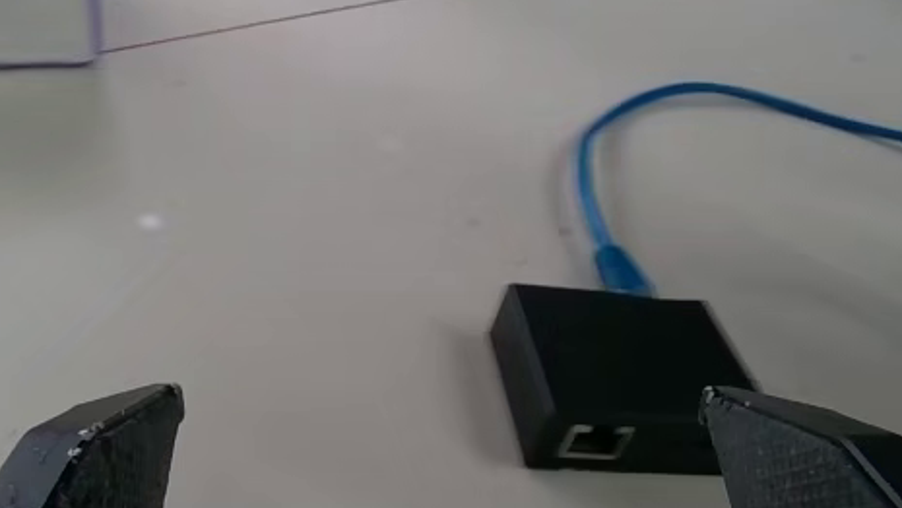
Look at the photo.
Operator: how wide would u say the small black box @ (608, 371) is
(Unit: centimetres) No need to be exact. Digits only.
Robot: 6
Operator: what depth is the small black box @ (608, 371) at
(Unit: centimetres) No need to be exact. Digits only.
Robot: 17
